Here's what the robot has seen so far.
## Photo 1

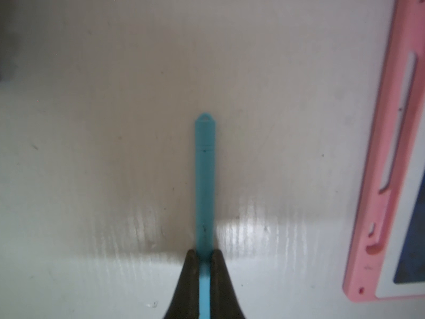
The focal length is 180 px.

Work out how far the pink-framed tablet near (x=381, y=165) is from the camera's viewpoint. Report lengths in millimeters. ~87 mm
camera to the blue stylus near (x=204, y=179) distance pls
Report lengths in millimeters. ~83 mm
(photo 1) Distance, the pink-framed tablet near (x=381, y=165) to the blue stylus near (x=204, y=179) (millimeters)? ~83 mm
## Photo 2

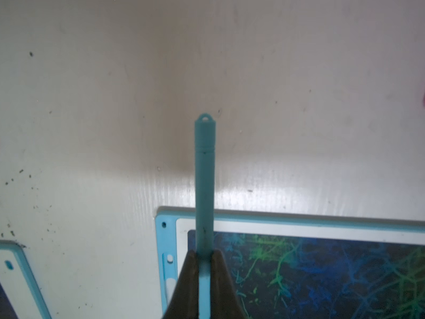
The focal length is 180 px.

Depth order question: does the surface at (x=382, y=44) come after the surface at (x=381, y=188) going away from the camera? no
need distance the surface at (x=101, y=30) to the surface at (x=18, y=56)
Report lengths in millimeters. ~55 mm
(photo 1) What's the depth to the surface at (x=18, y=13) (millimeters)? ~62 mm
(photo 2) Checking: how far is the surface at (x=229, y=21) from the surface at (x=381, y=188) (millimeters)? ~137 mm
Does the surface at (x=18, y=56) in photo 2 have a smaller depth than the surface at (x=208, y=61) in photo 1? no
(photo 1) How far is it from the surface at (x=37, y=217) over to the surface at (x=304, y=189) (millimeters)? ~131 mm
